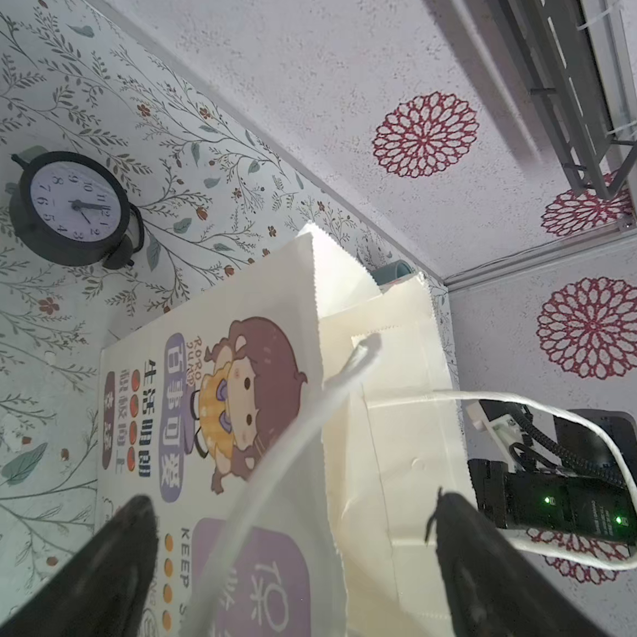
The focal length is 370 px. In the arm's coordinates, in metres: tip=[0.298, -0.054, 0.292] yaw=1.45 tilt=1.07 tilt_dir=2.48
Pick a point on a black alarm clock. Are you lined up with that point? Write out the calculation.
Black alarm clock: at (73, 216)
Where the gripper would land if lowered straight down: (44, 483)
Error right in the picture ≈ -0.028 m, ignoring height (the point only appears right of the landing spot because of the viewpoint)
Error up in the picture ≈ 0.201 m
Picture right, in the arm's axes = (cos(yaw), sin(yaw)) = (cos(1.45), sin(1.45)) = (0.121, 0.993)
Picture up, in the arm's axes = (-sin(yaw), cos(yaw)) = (-0.993, 0.121)
Move = error right × picture right + error up × picture up = -0.028 × (0.121, 0.993) + 0.201 × (-0.993, 0.121) = (-0.203, -0.003) m
Goal = tip + move = (0.298, -0.054) + (-0.203, -0.003) = (0.095, -0.057) m
Length of the move = √((-0.203)² + (-0.003)²) = 0.203 m
Lined up (within 0.02 m)? 0.203 ≥ 0.02, so no
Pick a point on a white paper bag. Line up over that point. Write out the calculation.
White paper bag: at (212, 377)
Where the gripper would land if lowered straight down: (44, 483)
Error right in the picture ≈ 0.026 m
Error up in the picture ≈ 0.052 m
Picture right, in the arm's axes = (cos(yaw), sin(yaw)) = (cos(1.45), sin(1.45)) = (0.121, 0.993)
Picture up, in the arm's axes = (-sin(yaw), cos(yaw)) = (-0.993, 0.121)
Move = error right × picture right + error up × picture up = 0.026 × (0.121, 0.993) + 0.052 × (-0.993, 0.121) = (-0.048, 0.032) m
Goal = tip + move = (0.298, -0.054) + (-0.048, 0.032) = (0.250, -0.022) m
Length of the move = √((-0.048)² + 0.032²) = 0.058 m
Lined up before moving (within 0.02 m)? 0.058 ≥ 0.02, so no
